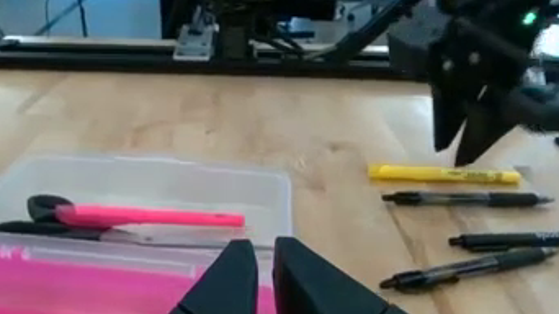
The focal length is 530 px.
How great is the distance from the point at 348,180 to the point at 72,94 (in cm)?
36.1

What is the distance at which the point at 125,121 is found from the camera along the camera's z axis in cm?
56.4

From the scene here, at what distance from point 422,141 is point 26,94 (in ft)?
1.52

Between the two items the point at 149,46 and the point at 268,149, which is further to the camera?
the point at 149,46

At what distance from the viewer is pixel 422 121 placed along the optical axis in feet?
2.04

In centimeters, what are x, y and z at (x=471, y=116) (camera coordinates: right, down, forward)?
(14.3, -3.0, 42.2)

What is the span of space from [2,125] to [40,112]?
4.8cm

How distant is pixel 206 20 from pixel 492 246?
0.57 meters

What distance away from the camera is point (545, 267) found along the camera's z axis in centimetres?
39.5

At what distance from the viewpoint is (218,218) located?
390mm

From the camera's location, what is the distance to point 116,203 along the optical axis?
40.9cm

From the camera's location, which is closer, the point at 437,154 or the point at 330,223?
the point at 330,223

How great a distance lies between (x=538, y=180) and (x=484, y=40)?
0.18 metres

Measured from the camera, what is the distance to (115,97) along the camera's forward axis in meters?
0.63

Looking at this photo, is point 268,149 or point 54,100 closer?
point 268,149

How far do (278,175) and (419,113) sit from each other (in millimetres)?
287

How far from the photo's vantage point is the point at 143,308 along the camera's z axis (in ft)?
0.98

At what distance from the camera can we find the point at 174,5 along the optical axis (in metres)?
1.02

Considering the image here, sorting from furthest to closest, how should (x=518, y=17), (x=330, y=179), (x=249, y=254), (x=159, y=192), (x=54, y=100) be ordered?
(x=54, y=100)
(x=330, y=179)
(x=159, y=192)
(x=518, y=17)
(x=249, y=254)

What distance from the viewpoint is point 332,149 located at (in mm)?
538

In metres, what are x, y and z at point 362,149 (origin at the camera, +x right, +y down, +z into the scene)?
(0.080, -0.007, 0.543)

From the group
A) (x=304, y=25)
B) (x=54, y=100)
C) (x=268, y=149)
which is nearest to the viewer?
(x=268, y=149)

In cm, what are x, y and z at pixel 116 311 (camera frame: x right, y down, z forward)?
(-9.6, 9.1, 30.0)
